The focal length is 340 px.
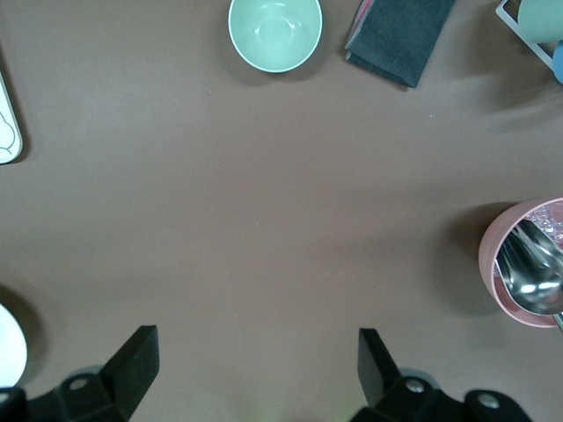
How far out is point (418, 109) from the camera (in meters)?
0.512

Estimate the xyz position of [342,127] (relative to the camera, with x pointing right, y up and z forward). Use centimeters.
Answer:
(8.9, 13.0, 51.6)

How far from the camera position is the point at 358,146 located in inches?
20.61

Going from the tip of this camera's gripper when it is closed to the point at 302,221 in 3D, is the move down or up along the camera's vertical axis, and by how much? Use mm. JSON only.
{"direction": "up", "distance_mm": 46}

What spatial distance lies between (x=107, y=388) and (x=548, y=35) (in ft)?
1.963

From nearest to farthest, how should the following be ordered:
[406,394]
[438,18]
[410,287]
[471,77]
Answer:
[406,394]
[438,18]
[471,77]
[410,287]

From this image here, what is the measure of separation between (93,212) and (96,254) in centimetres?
7.2

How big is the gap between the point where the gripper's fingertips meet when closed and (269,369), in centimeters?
50.4

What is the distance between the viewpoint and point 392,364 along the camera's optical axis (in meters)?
0.119

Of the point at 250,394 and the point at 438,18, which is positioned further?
the point at 250,394

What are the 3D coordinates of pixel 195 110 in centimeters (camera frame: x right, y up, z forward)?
(-13.1, 15.2, 50.7)

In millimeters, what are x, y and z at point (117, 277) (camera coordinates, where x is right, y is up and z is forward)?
(-279, -109, 568)

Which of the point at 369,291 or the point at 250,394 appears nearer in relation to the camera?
the point at 369,291

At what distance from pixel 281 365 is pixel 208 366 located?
0.132 meters

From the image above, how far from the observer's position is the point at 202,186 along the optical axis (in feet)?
1.753

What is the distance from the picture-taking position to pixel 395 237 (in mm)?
559

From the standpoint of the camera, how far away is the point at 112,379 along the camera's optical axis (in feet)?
0.369

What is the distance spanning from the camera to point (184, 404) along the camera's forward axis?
63.0cm

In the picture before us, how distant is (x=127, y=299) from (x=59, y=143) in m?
0.272

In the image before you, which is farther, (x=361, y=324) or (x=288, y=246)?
(x=361, y=324)

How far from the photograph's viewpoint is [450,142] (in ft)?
1.720

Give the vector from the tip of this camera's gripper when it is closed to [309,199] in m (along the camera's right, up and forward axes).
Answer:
(0.051, 0.081, 0.378)

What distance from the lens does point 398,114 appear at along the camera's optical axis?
1.684ft

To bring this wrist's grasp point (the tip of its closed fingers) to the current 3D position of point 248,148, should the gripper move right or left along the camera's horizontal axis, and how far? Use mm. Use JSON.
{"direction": "left", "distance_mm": 43}

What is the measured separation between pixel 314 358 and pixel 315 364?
0.043 feet

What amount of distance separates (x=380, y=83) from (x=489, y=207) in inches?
10.64

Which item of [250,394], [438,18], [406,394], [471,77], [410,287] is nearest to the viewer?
[406,394]
